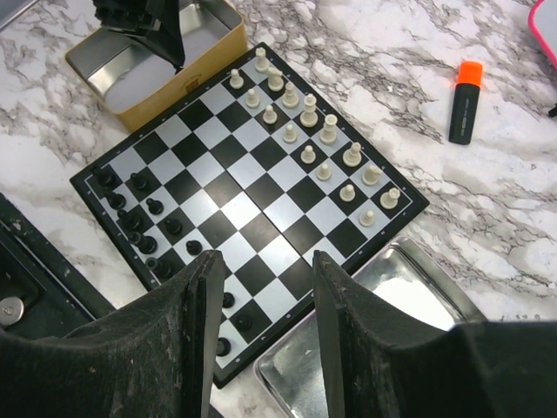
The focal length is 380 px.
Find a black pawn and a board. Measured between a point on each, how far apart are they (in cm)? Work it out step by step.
Black pawn: pixel (191, 244), depth: about 38.2 cm
Board: pixel (232, 183), depth: about 41.1 cm
Gap across the image: about 7.4 cm
Depth gap = 41.1 - 38.2 = 2.9 cm
Straight-line distance = sqrt(gap across the image^2 + depth gap^2) = sqrt(7.4^2 + 2.9^2) = 7.9 cm
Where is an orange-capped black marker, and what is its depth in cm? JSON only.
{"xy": [471, 69], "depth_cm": 44.5}
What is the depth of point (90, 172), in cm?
42.3
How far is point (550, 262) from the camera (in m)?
0.39
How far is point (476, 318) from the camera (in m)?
0.37
